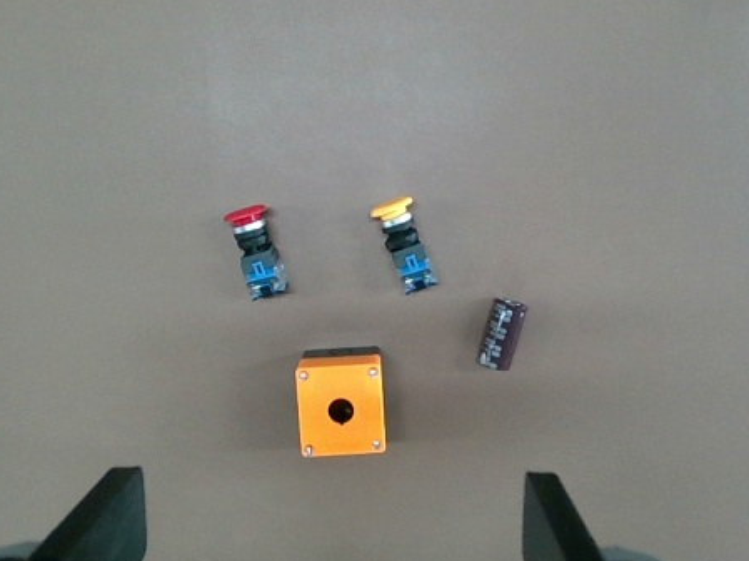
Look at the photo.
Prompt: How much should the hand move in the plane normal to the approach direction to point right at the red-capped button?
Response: Left by 101 mm, then up by 46 mm.

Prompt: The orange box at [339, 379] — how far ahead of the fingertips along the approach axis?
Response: Approximately 372 mm.

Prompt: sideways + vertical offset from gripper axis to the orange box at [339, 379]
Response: Left by 22 mm, then down by 90 mm.

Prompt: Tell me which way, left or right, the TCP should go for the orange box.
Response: Left.

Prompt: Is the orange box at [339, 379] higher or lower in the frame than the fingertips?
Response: Higher.

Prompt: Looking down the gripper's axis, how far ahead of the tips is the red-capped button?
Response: Approximately 399 mm.

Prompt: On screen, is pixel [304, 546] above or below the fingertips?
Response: Below.

